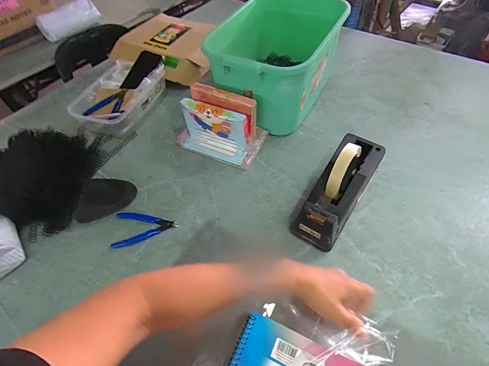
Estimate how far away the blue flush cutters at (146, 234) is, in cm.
54.2
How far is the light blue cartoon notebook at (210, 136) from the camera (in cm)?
60.2
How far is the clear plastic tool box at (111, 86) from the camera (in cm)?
73.8
